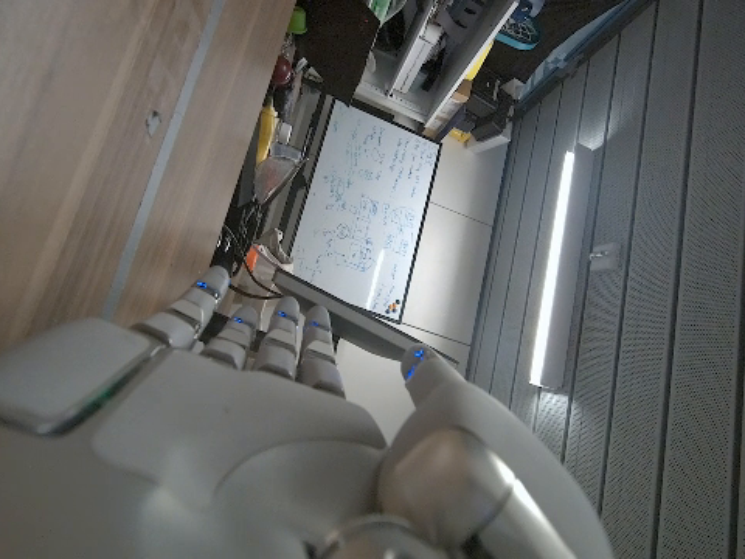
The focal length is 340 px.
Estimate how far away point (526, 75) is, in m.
2.442
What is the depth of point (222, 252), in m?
0.670
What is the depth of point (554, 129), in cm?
226.9
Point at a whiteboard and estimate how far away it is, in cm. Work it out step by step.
Location: (354, 247)
Endpoints: (308, 194), (420, 226)
Apparent size = √((420 − 308)² + (226 − 194)²) = 116 px
True size ≈ 75.6 cm
Distance from the camera = focal length × true size ÷ apparent size = 340 × 75.6 ÷ 116 = 221.6 cm
